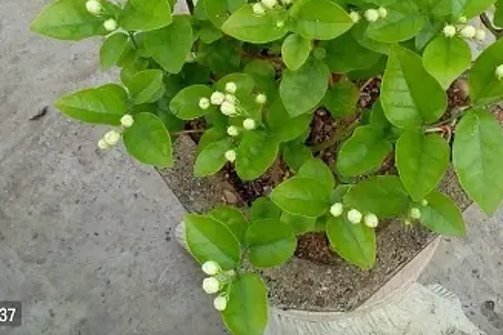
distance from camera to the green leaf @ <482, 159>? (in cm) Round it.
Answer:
Approximately 79 centimeters
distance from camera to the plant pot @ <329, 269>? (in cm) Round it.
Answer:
Approximately 96 centimeters
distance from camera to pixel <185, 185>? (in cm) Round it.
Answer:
Approximately 99 centimeters
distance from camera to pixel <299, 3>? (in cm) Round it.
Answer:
Approximately 83 centimeters
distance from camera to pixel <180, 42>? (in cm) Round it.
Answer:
Approximately 88 centimeters
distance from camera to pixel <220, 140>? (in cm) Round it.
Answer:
Approximately 90 centimeters
